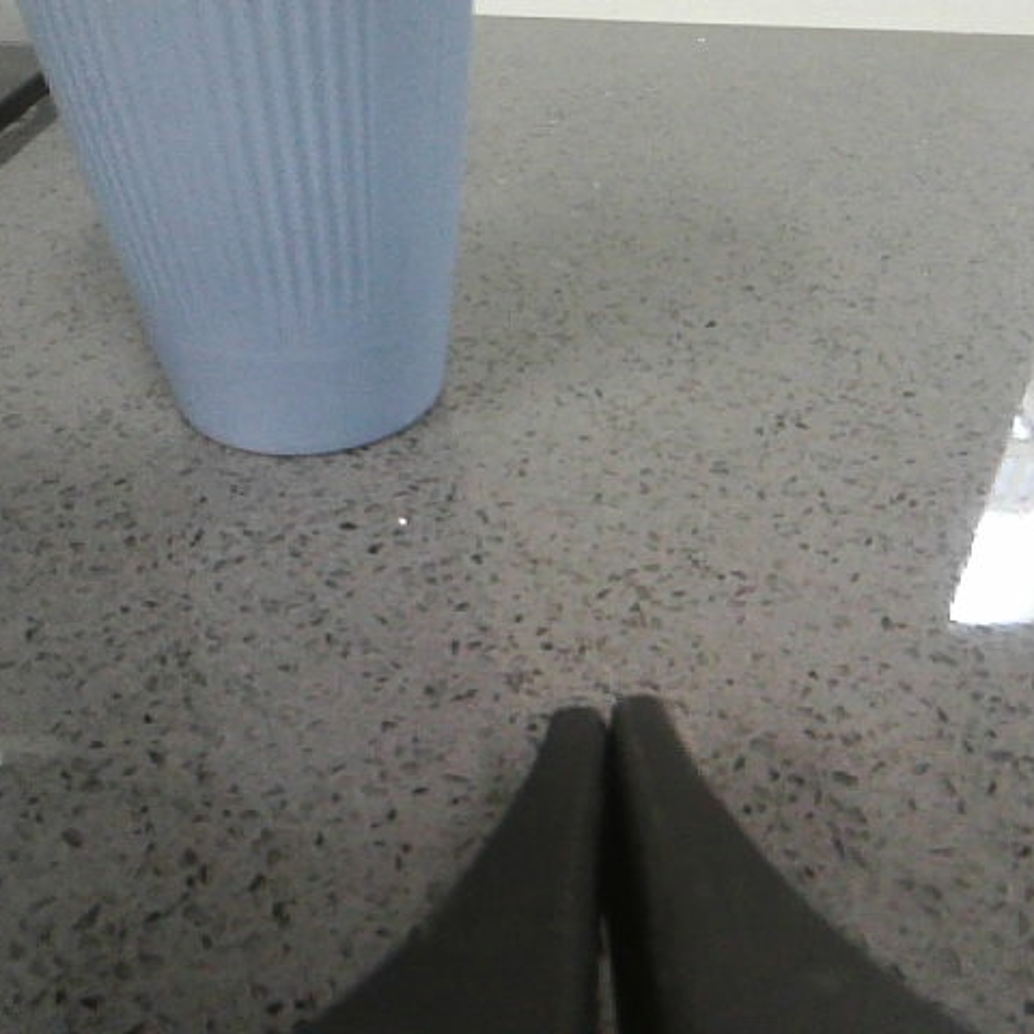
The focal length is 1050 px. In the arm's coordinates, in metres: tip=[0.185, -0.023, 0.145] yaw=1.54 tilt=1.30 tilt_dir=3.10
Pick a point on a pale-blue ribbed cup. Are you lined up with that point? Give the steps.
Pale-blue ribbed cup: at (261, 205)
Spot straight below the gripper: (614, 935)
Gap right in the picture ≈ -0.057 m
Gap up in the picture ≈ 0.093 m
Picture right, in the arm's axes = (cos(yaw), sin(yaw)) = (cos(1.54), sin(1.54)) = (0.031, 1.000)
Picture up, in the arm's axes = (-sin(yaw), cos(yaw)) = (-1.000, 0.031)
Move = gap right · picture right + gap up · picture up = -0.057 · (0.031, 1.000) + 0.093 · (-1.000, 0.031) = (-0.095, -0.054) m
New position = tip + move = (0.185, -0.023) + (-0.095, -0.054) = (0.090, -0.077) m
Length of the move = √((-0.095)² + (-0.054)²) = 0.109 m
Lined up (within 0.02 m)? 0.109 ≥ 0.02, so no
